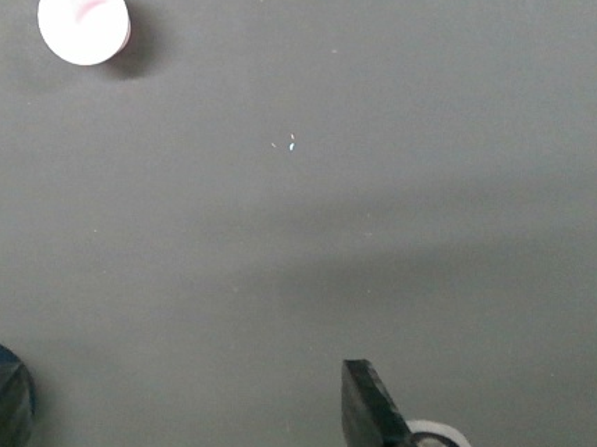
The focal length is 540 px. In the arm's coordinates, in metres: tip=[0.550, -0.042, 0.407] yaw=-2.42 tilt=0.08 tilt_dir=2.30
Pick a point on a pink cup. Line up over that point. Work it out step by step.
Pink cup: pixel (83, 18)
Spot straight below the gripper: (211, 187)
Offset right in the picture ≈ -0.111 m
Offset up in the picture ≈ 0.164 m
Picture right, in the arm's axes = (cos(yaw), sin(yaw)) = (cos(-2.42), sin(-2.42)) = (-0.751, -0.661)
Picture up, in the arm's axes = (-sin(yaw), cos(yaw)) = (0.661, -0.751)
Move = offset right × picture right + offset up × picture up = -0.111 × (-0.751, -0.661) + 0.164 × (0.661, -0.751) = (0.192, -0.050) m
Target = tip + move = (0.550, -0.042) + (0.192, -0.050) = (0.742, -0.092) m
Length of the move = √(0.192² + (-0.050)²) = 0.198 m
Lined up already (within 0.02 m)? 0.198 ≥ 0.02, so no
